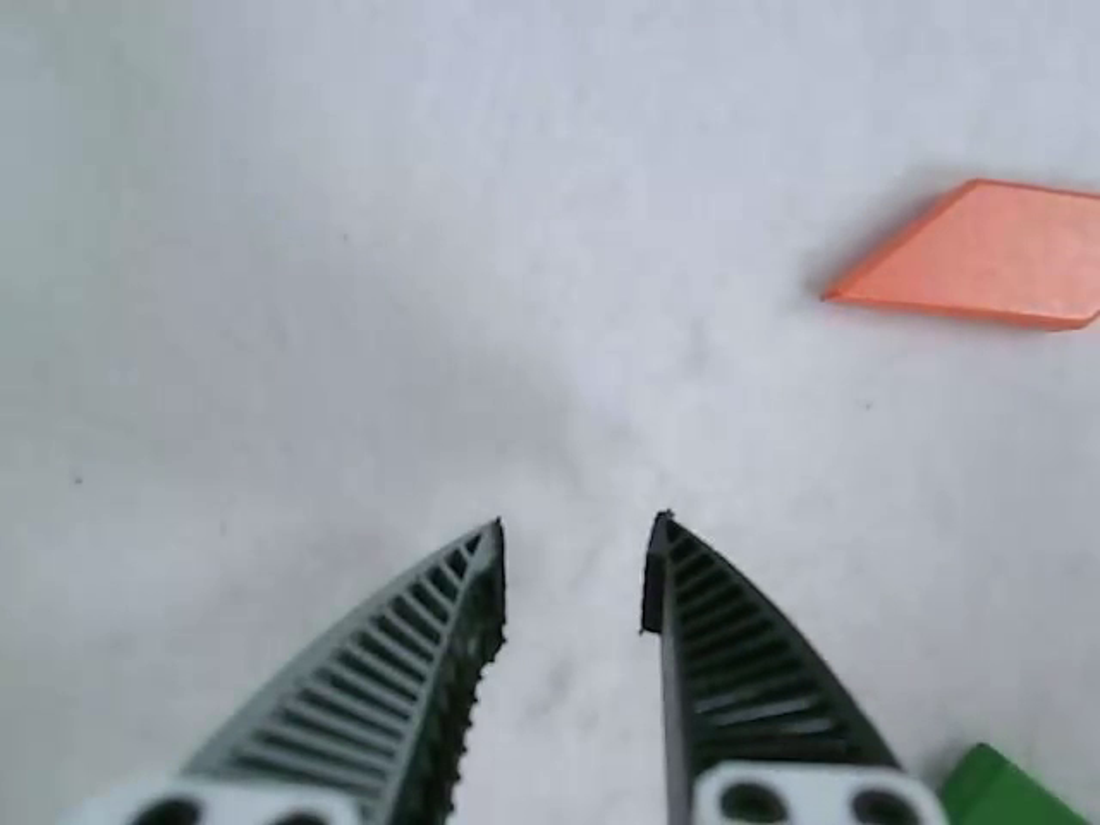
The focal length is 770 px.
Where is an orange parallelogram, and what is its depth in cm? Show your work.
Position in the image: (980, 258)
Edges: (958, 319), (975, 179)
Apparent size = sqrt((975 - 958)**2 + (319 - 179)**2) = 141 px
Actual size ~ 2.5 cm
Distance = focal length * actual size / apparent size = 770 * 2.5 / 141 = 13.7 cm
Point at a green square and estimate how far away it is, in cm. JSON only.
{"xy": [1016, 788], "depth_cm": 14.2}
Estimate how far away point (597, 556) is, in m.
0.14
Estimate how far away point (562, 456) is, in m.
0.14
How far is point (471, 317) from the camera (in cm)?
14.2
